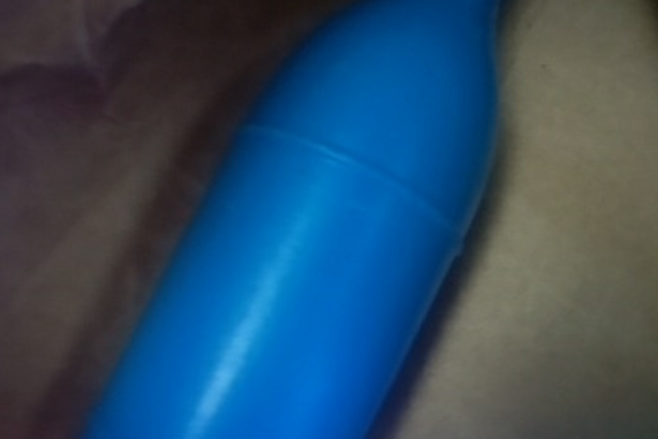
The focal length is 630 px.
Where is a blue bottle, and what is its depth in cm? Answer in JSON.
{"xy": [231, 421], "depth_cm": 7.3}
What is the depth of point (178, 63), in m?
0.083
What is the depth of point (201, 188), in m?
0.092
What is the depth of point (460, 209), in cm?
7.8
